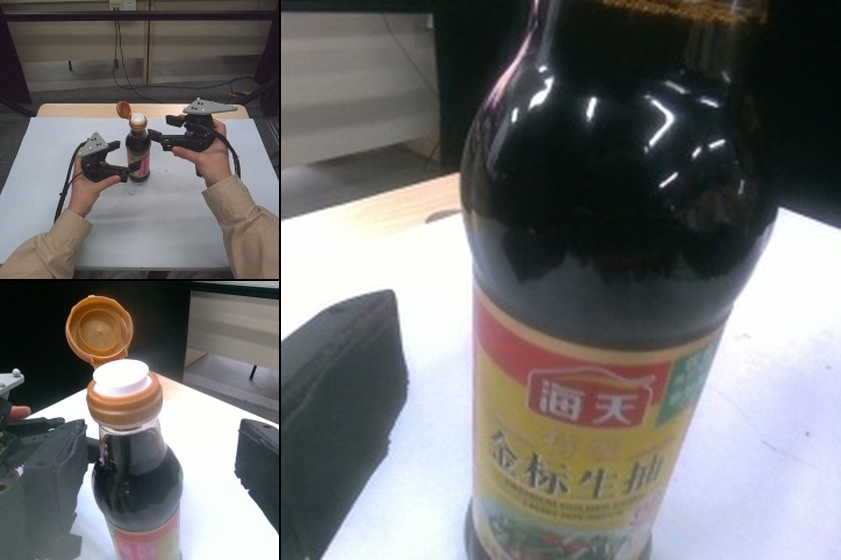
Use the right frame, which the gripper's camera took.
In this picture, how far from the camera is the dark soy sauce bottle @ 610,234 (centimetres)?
about 8.3 centimetres
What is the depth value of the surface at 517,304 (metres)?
about 0.098 metres
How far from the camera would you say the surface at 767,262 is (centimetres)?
about 40.7 centimetres
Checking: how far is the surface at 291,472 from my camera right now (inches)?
about 2.5 inches
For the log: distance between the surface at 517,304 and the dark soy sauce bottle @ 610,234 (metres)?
about 0.025 metres
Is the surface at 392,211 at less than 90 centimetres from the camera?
yes
